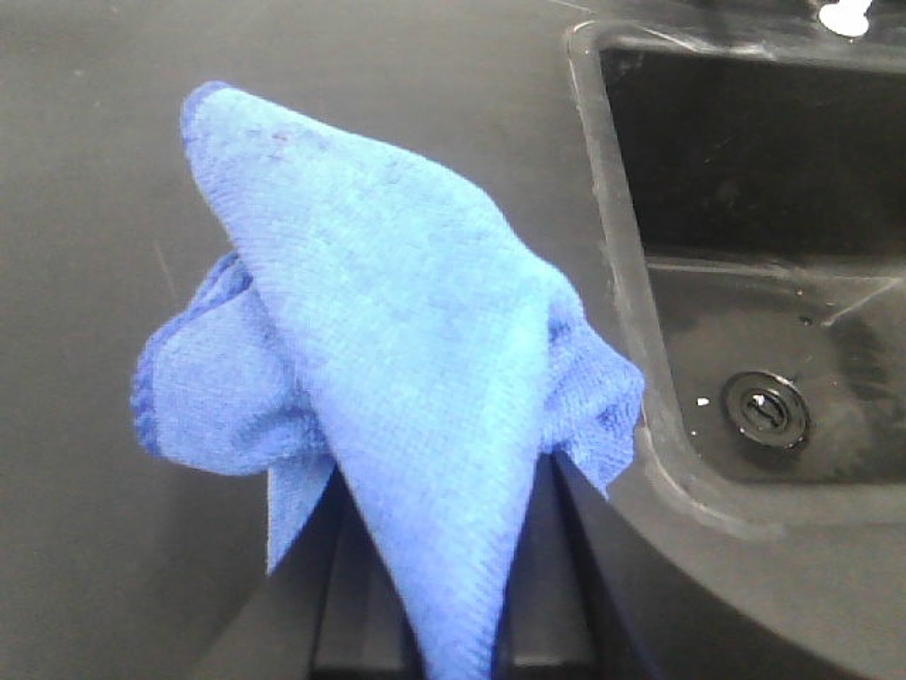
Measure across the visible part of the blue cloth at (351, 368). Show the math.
True span ≈ 7.0 cm
Endpoints: (268, 492), (475, 186)
Span in the image = √((475 - 268)² + (492 - 186)²) = 369 px
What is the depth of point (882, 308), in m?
0.85
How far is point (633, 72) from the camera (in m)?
0.63
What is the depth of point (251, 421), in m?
0.12
